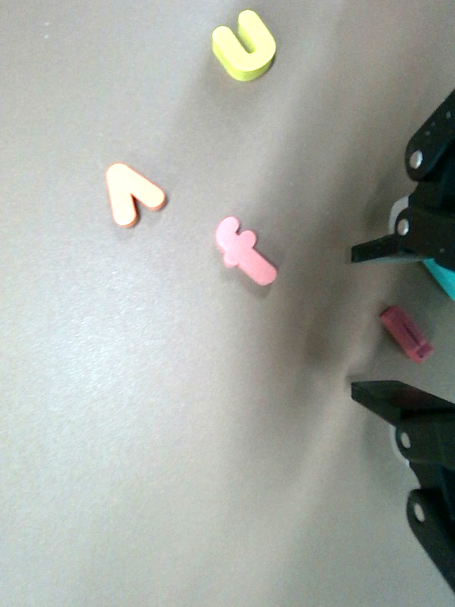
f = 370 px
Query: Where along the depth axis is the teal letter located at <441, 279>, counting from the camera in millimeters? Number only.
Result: 170
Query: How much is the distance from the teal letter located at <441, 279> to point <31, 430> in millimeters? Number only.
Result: 193
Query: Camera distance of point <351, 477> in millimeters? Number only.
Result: 167
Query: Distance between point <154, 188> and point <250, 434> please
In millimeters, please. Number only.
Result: 114
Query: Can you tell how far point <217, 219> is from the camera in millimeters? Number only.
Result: 163
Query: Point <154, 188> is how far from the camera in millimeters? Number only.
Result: 153
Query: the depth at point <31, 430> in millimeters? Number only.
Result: 152
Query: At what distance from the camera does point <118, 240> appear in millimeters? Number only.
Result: 158
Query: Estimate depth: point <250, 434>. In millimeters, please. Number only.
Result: 162
